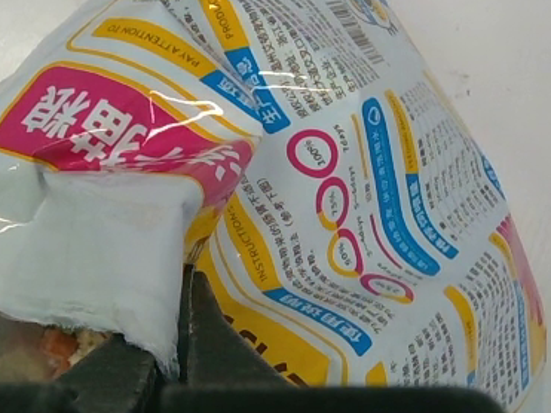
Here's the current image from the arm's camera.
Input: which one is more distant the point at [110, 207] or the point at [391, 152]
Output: the point at [391, 152]
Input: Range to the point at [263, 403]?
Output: around 3 cm
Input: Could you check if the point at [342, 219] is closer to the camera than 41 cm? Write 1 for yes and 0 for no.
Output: 1
